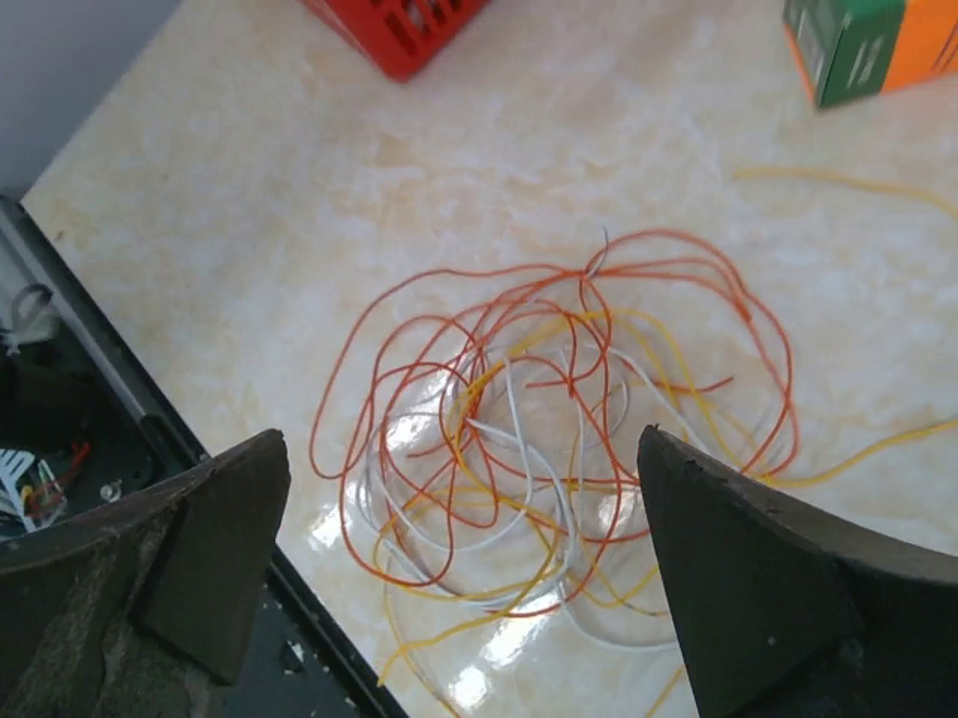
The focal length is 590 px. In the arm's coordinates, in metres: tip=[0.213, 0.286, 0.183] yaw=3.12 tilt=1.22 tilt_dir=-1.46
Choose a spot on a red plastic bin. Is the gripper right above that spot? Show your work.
Red plastic bin: at (397, 33)
Going straight down, the gripper lands at: (581, 504)
Error right in the picture ≈ -0.097 m
Error up in the picture ≈ 0.304 m
Picture right, in the arm's axes = (cos(yaw), sin(yaw)) = (cos(3.12), sin(3.12)) = (-1.000, 0.022)
Picture up, in the arm's axes = (-sin(yaw), cos(yaw)) = (-0.022, -1.000)
Move = error right × picture right + error up × picture up = -0.097 × (-1.000, 0.022) + 0.304 × (-0.022, -1.000) = (0.090, -0.306) m
New position = tip + move = (0.213, 0.286) + (0.090, -0.306) = (0.303, -0.020) m
Length of the move = √(0.090² + (-0.306)²) = 0.319 m
Lined up (within 0.02 m)? 0.319 ≥ 0.02, so no
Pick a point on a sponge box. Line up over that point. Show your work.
Sponge box: at (859, 48)
Going straight down, the gripper lands at: (581, 504)
Error right in the picture ≈ 0.155 m
Error up in the picture ≈ 0.204 m
Picture right, in the arm's axes = (cos(yaw), sin(yaw)) = (cos(3.12), sin(3.12)) = (-1.000, 0.022)
Picture up, in the arm's axes = (-sin(yaw), cos(yaw)) = (-0.022, -1.000)
Move = error right × picture right + error up × picture up = 0.155 × (-1.000, 0.022) + 0.204 × (-0.022, -1.000) = (-0.159, -0.201) m
New position = tip + move = (0.213, 0.286) + (-0.159, -0.201) = (0.054, 0.085) m
Length of the move = √((-0.159)² + (-0.201)²) = 0.256 m
Already lined up (within 0.02 m)? 0.256 ≥ 0.02, so no
